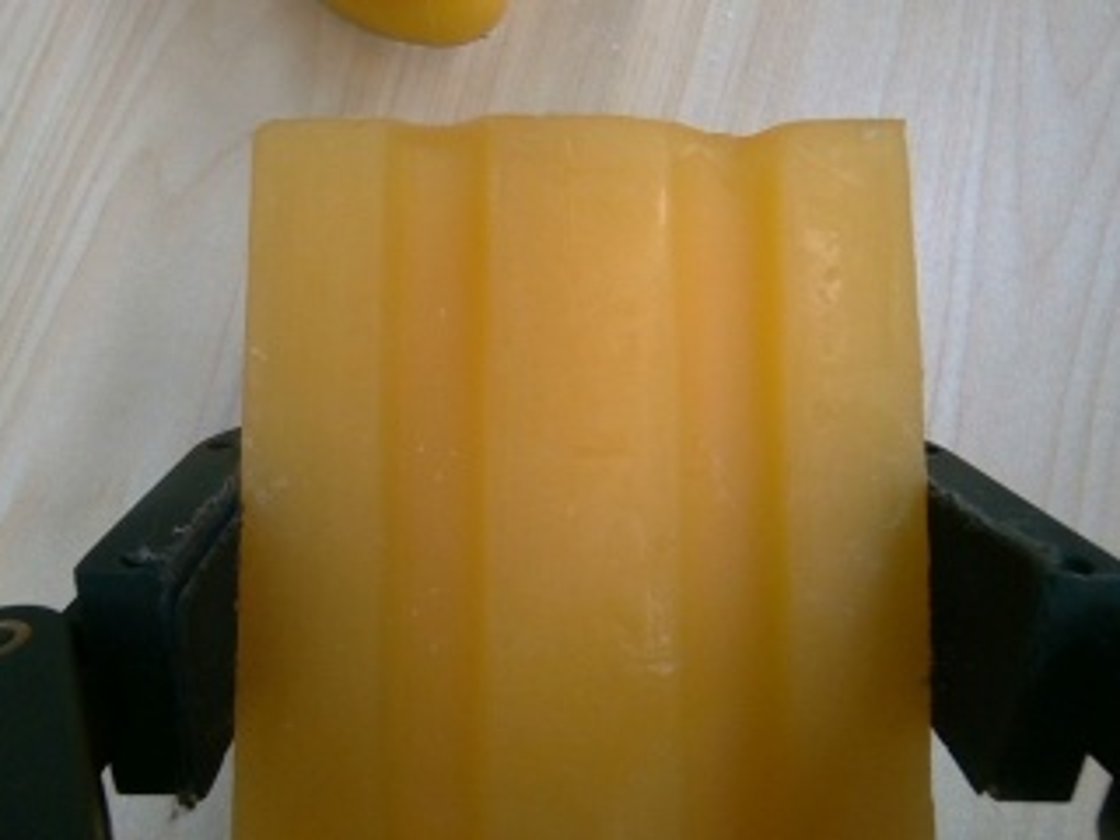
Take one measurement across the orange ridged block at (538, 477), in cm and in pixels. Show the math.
Physical size ~ 6.7 cm
Endpoints: (243, 477), (922, 477)
Size in the image = 922 - 243 = 679 px
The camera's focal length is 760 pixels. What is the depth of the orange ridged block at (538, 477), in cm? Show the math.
Distance from the camera = focal length * physical size / size in the image = 760 * 6.7 / 679 = 7.5 cm
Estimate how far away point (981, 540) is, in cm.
7.0
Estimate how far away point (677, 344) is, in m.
0.073
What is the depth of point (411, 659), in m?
0.073
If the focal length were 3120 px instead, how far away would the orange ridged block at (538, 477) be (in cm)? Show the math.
Distance from the camera = focal length * physical size / size in the image = 3120 * 6.7 / 679 = 30.8 cm
